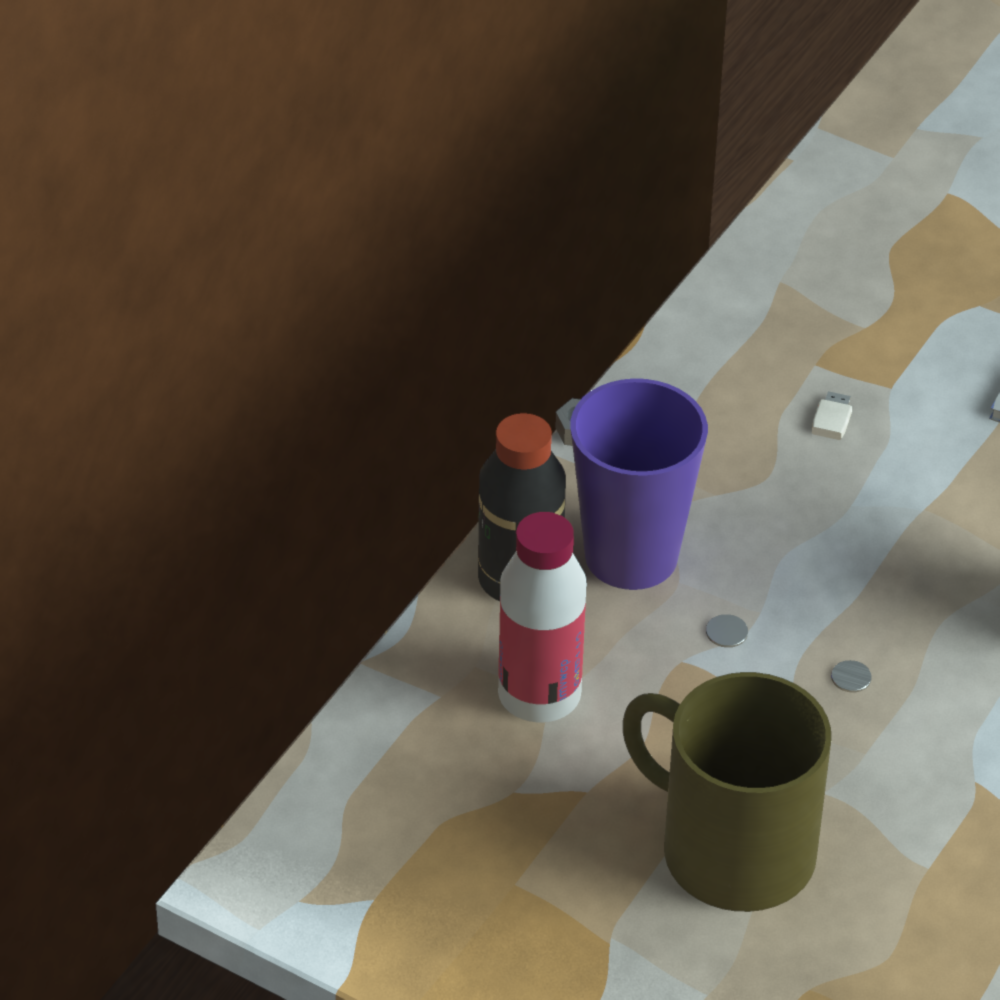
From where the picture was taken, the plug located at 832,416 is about 2.16 meters away.
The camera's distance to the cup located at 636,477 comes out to 1.99 meters.
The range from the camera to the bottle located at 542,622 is 1.94 meters.
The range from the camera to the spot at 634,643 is 2.04 meters.
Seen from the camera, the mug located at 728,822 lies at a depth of 1.86 meters.
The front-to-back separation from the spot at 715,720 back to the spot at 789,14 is 1.56 meters.
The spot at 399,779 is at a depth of 1.97 meters.
